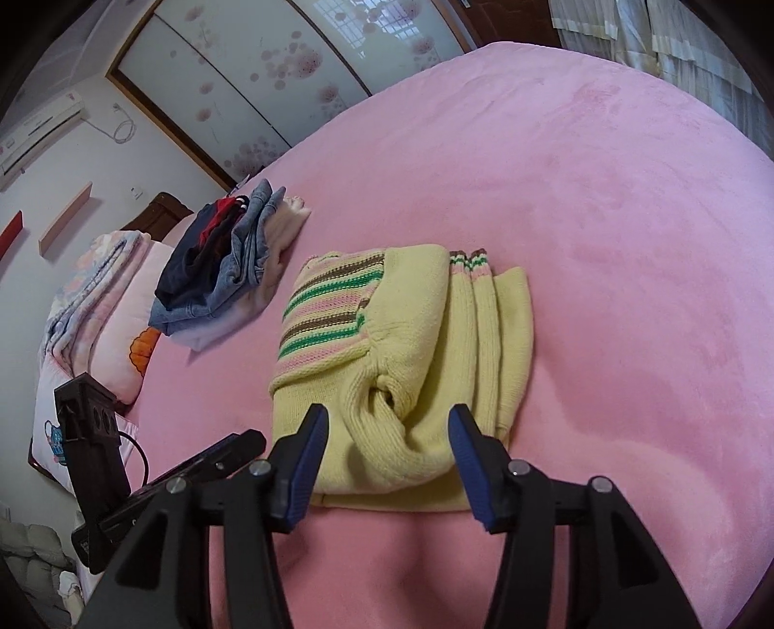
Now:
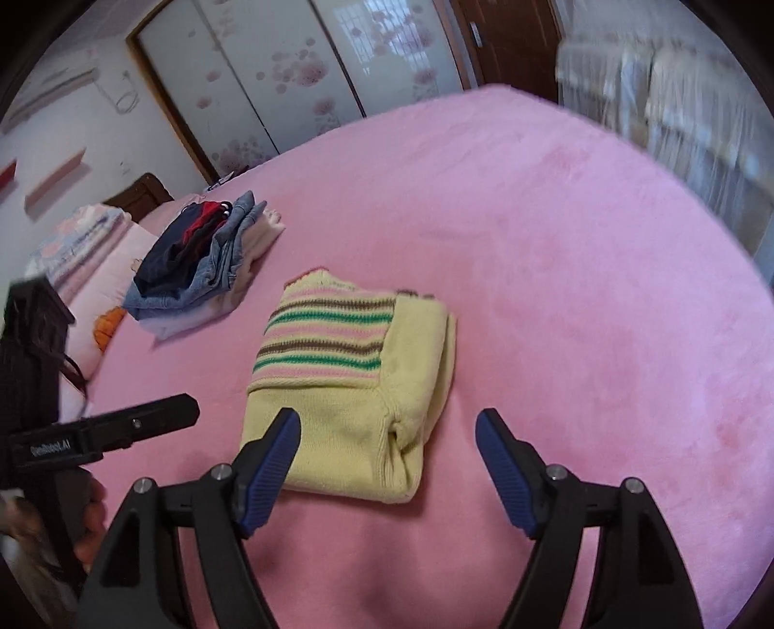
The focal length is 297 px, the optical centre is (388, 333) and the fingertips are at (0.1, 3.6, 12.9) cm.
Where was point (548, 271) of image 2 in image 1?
[620, 207]
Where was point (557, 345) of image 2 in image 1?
[650, 289]
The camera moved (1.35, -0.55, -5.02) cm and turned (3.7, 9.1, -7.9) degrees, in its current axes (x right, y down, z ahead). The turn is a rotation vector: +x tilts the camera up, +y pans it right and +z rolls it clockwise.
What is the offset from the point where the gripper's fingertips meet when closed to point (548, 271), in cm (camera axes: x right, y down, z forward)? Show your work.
Match in image 1: (620, 207)
Lens distortion: too large to triangulate
Estimated depth ≈ 25.3 cm
Right of the camera ≈ 15.5 cm
Down from the camera ≈ -6.0 cm
Offset = (right, down, depth) − fingertips = (15.5, -6.0, 25.3) − (0.1, 3.6, 12.9) = (15.4, -9.6, 12.4) cm
Between the fingers? no
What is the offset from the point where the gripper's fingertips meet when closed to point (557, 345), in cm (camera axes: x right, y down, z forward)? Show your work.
Match in image 1: (650, 289)
Lens distortion: too large to triangulate
Estimated depth ≈ 20.9 cm
Right of the camera ≈ 13.4 cm
Down from the camera ≈ 1.0 cm
Offset = (right, down, depth) − fingertips = (13.4, 1.0, 20.9) − (0.1, 3.6, 12.9) = (13.3, -2.6, 8.0) cm
Between the fingers? no
